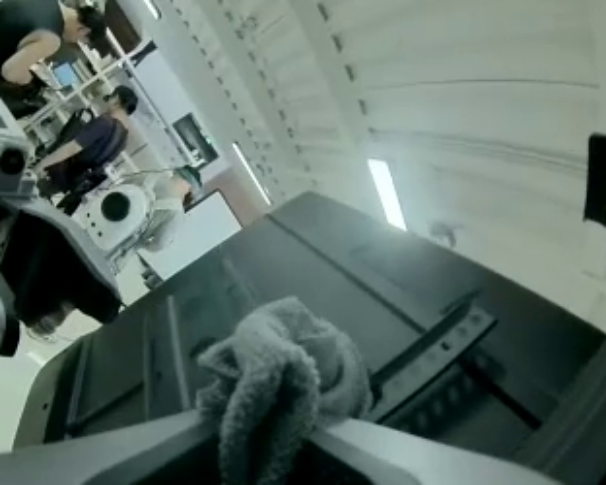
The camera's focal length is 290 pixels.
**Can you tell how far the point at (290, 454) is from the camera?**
about 74 mm

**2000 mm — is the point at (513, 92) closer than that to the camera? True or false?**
true

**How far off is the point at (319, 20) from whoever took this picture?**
about 1844 mm

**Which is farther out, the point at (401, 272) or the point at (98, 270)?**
the point at (401, 272)

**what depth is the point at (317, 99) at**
about 2635 mm

